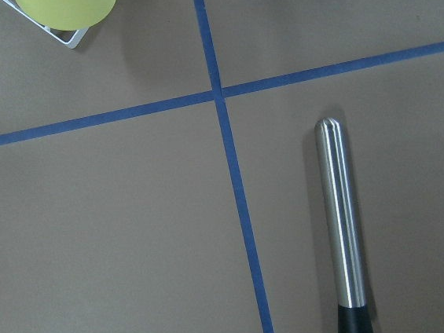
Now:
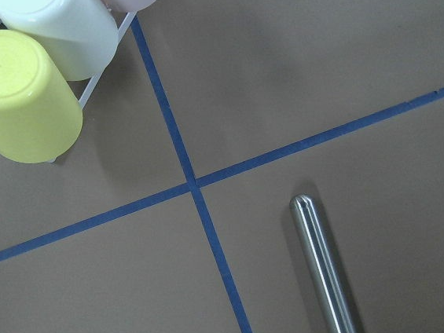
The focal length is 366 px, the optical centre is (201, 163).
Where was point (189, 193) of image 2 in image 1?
[213, 102]
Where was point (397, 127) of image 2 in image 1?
[437, 65]
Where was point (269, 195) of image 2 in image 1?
[295, 116]
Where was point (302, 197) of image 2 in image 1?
[330, 120]
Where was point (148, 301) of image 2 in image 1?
[157, 205]
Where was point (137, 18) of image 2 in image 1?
out of view
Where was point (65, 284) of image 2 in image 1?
[73, 176]
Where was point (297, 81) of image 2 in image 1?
[343, 0]
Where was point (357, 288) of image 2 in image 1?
[367, 220]
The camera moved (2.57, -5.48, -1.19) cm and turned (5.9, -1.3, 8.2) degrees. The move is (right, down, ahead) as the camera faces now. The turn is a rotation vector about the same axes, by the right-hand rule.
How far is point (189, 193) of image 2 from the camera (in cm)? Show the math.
In image 1: (213, 102)
Lens distortion: small
With the camera's turn undone = (213, 102) rotated by (-5.9, 1.3, -8.2) degrees = (215, 138)
Disparity in y = 138 - 193 = -55 px
Pixels from centre = 138 - 163 = -25 px
Depth = (focal length * move down - pixels from centre * move ahead) / disparity = (366 * (-5.48) - (-25) * (-1.19)) / (-55) = (-2005.68 - 29.75) / (-55) = -2035.43 / (-55) = 37.0 cm
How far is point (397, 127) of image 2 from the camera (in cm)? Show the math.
In image 1: (437, 65)
Lens distortion: small
With the camera's turn undone = (437, 65) rotated by (-5.9, 1.3, -8.2) degrees = (429, 71)
Disparity in y = 71 - 127 = -56 px
Pixels from centre = 71 - 163 = -92 px
Depth = (focal length * move down - pixels from centre * move ahead) / disparity = (366 * (-5.48) - (-92) * (-1.19)) / (-56) = (-2005.68 - 109.48) / (-56) = -2115.16 / (-56) = 37.8 cm
